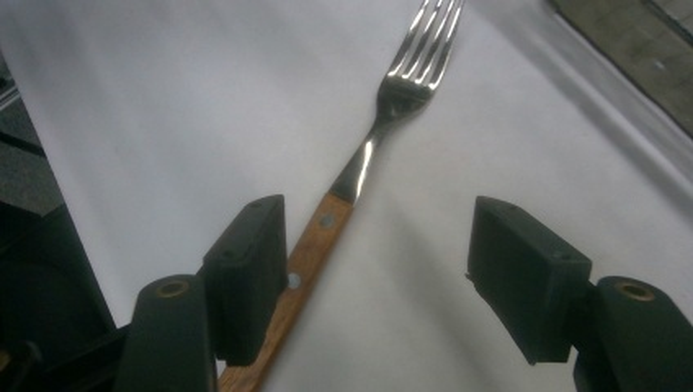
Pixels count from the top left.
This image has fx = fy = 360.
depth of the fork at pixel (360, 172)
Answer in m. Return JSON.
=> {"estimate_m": 0.148}
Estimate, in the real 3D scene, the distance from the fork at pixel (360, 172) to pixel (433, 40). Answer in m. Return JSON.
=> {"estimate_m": 0.074}
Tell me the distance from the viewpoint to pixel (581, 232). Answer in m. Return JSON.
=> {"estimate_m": 0.139}
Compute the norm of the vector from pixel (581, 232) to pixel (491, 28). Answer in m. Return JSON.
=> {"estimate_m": 0.098}
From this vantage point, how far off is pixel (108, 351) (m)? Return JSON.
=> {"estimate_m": 0.066}
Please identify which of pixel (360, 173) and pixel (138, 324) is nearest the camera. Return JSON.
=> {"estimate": "pixel (138, 324)"}
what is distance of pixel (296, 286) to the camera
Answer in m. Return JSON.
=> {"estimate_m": 0.138}
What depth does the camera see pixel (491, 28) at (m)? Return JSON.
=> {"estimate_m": 0.163}
